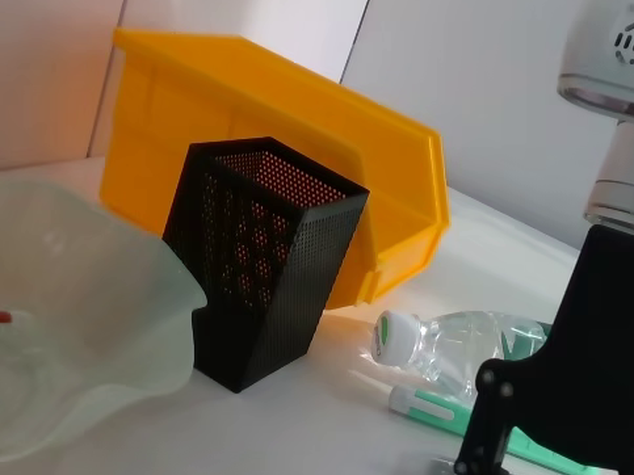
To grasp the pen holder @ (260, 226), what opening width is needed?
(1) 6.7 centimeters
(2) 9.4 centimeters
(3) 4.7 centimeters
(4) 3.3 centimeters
2
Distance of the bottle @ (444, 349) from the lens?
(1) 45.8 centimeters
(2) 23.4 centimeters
1
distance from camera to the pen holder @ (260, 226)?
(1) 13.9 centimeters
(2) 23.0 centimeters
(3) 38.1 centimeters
3
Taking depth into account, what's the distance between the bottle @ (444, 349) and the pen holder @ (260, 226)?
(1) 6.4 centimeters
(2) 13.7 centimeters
2
